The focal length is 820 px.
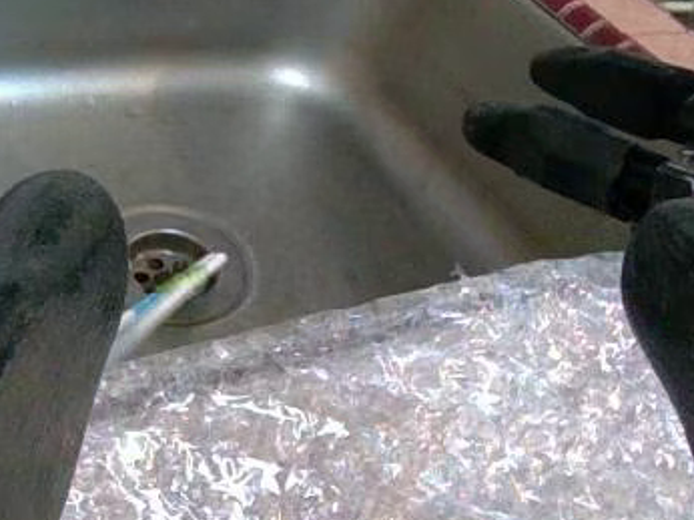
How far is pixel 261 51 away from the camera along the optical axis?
21.30 inches

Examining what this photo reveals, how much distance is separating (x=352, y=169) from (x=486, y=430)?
0.380 metres

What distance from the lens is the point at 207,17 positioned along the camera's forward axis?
0.503 metres

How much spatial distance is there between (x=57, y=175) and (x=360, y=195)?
0.422m

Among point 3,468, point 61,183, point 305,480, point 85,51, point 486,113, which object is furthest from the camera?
point 85,51

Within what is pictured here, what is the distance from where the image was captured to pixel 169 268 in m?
0.434

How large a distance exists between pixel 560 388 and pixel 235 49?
0.409 metres

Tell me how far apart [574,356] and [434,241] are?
31.5cm

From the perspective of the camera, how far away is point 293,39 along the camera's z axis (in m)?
0.542

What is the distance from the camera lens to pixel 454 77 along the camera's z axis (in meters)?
0.505

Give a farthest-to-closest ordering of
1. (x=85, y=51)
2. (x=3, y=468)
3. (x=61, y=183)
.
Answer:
(x=85, y=51)
(x=61, y=183)
(x=3, y=468)

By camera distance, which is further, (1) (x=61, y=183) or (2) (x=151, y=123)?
(2) (x=151, y=123)

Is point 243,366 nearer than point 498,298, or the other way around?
point 243,366

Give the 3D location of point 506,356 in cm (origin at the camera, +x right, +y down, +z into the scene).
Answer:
(3.5, 2.1, 18.2)

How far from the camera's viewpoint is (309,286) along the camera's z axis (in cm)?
45.7

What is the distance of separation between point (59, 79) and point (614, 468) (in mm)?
408

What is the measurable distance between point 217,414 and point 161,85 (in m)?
0.400

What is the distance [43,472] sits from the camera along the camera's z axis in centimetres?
7.8

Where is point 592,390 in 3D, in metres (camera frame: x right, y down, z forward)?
(0.054, 0.029, 0.183)

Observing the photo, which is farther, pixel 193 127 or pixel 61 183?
pixel 193 127

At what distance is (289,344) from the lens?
0.166 meters

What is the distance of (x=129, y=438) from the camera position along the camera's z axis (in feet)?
0.463

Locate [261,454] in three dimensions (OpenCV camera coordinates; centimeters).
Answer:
(-1.5, 3.5, 14.7)
